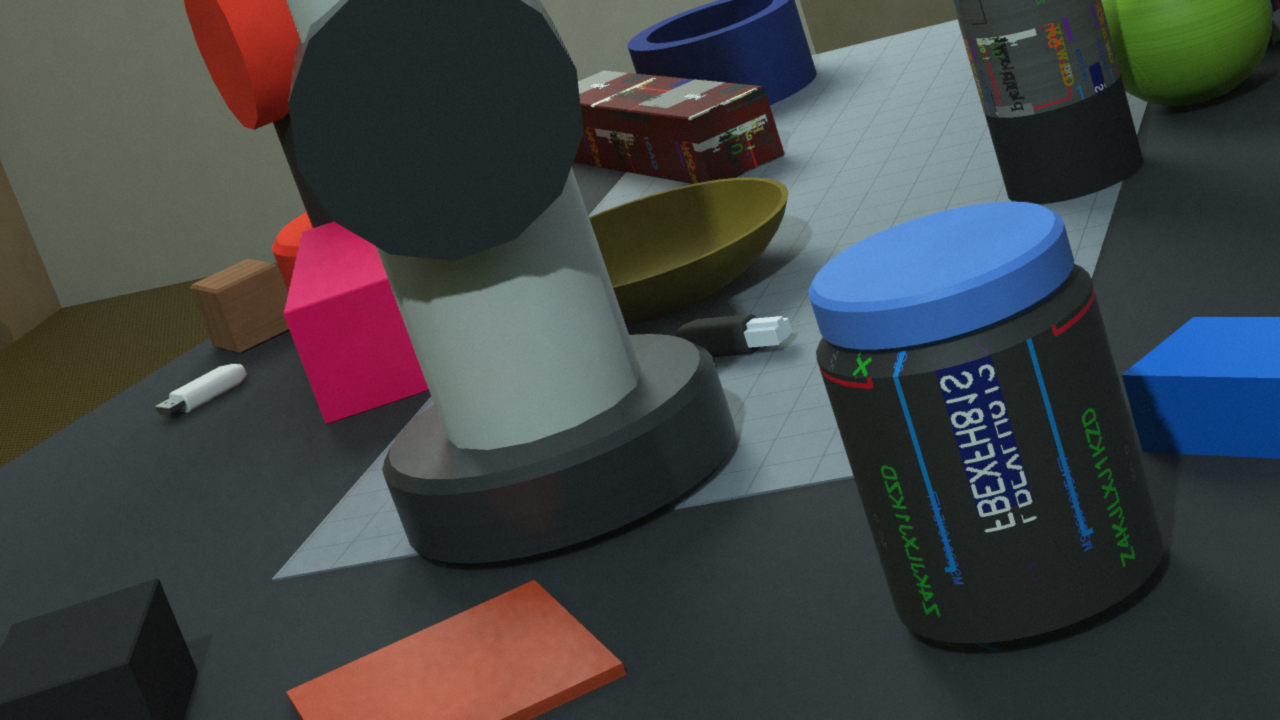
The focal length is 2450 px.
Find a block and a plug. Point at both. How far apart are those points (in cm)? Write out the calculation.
Block: at (242, 305), depth: about 123.1 cm
Plug: at (203, 390), depth: about 116.6 cm
Difference in the image plane: about 4.3 cm
Depth difference = 123.1 - 116.6 = 6.5 cm
Straight-line distance = sqrt(difference in the image plane^2 + depth difference^2) = sqrt(4.3^2 + 6.5^2) = 7.8 cm
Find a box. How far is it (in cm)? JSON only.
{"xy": [675, 127], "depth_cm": 125.0}
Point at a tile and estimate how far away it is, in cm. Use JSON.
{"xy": [470, 667], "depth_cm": 77.6}
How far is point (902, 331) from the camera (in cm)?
65.0
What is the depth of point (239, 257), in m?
4.995
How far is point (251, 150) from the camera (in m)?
4.880
